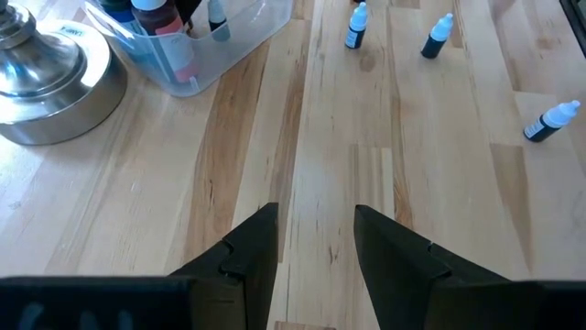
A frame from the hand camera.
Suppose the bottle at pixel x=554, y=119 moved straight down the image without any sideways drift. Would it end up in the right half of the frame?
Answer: Yes.
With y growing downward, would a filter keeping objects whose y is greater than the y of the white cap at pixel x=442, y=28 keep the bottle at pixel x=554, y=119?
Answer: Yes.
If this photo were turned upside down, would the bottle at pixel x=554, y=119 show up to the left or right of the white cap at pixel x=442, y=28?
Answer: Left.
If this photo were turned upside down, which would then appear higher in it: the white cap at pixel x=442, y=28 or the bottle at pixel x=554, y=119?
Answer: The bottle.
